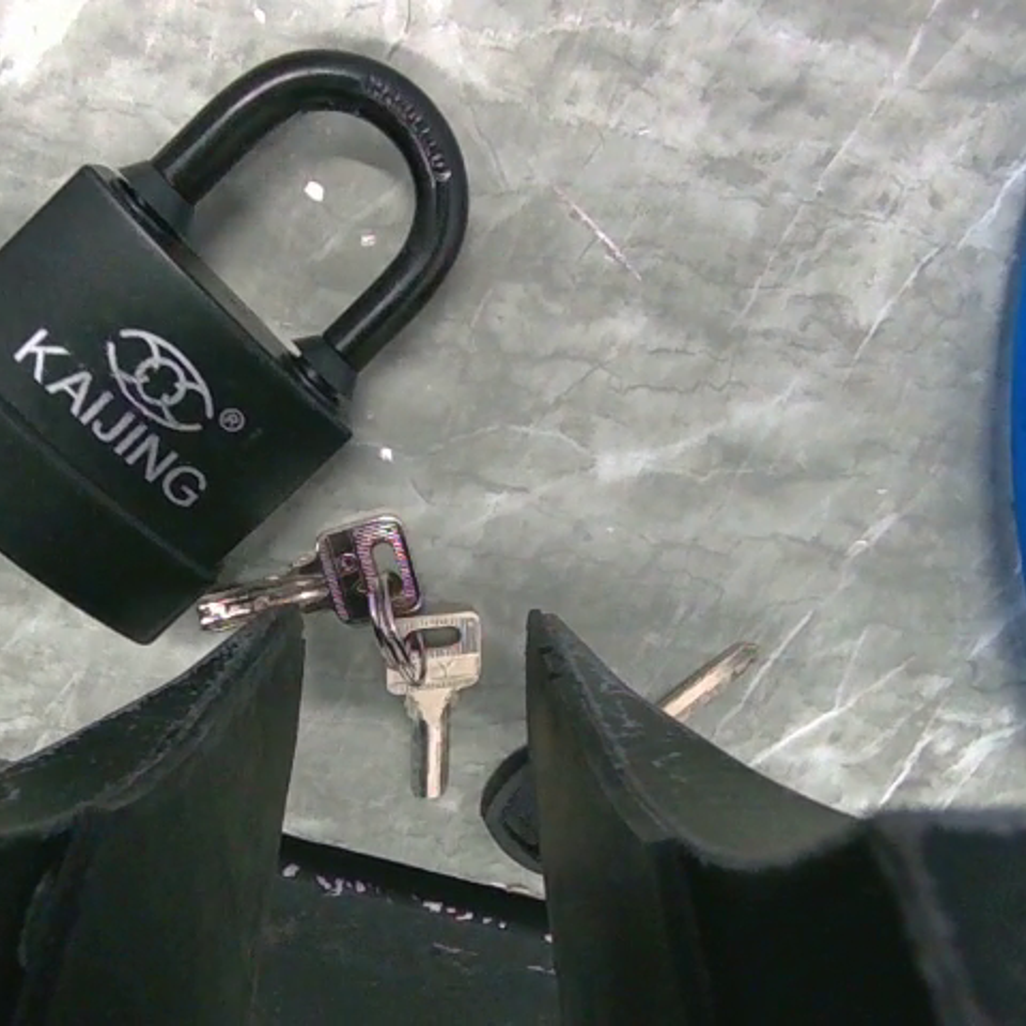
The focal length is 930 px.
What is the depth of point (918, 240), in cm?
15.7
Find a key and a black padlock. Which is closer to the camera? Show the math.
Key: at (430, 682), depth ~ 17.4 cm
Black padlock: at (84, 396), depth ~ 12.7 cm
Compare the depths: 12.7 < 17.4
Closer to the camera: black padlock
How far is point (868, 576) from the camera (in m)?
0.177
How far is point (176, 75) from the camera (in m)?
0.139
